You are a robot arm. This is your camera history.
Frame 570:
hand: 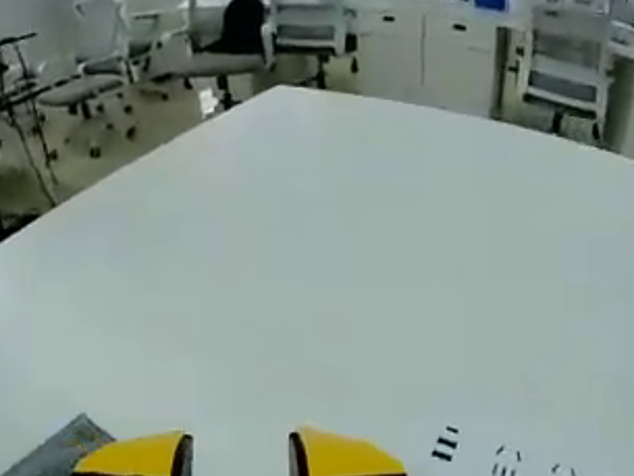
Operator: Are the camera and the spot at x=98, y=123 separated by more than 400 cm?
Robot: no
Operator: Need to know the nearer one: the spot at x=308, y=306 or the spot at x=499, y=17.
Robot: the spot at x=308, y=306
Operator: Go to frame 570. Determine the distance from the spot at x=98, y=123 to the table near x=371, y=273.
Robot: 310.7 cm
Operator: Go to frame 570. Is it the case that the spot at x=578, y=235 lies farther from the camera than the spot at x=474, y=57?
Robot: no
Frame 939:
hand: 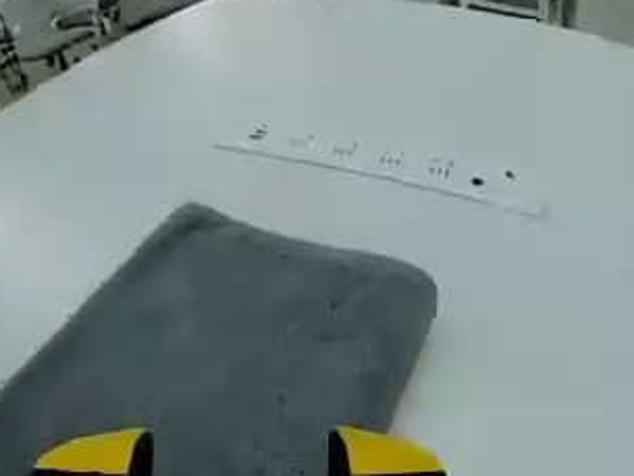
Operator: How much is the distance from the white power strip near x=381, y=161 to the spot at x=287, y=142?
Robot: 8.9 cm
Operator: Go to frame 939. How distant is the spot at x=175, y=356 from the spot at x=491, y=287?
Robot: 19.1 cm
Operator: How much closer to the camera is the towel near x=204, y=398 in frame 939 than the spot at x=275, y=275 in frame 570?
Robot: 18.2 cm
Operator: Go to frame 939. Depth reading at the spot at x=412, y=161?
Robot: 36.5 cm
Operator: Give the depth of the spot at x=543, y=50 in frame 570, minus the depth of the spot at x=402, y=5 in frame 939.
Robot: 113.6 cm
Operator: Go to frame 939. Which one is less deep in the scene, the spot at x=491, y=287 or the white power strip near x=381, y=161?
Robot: the spot at x=491, y=287
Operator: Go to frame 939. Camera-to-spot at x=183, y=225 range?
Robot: 29.1 cm
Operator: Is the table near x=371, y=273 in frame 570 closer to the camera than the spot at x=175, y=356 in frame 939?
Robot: no
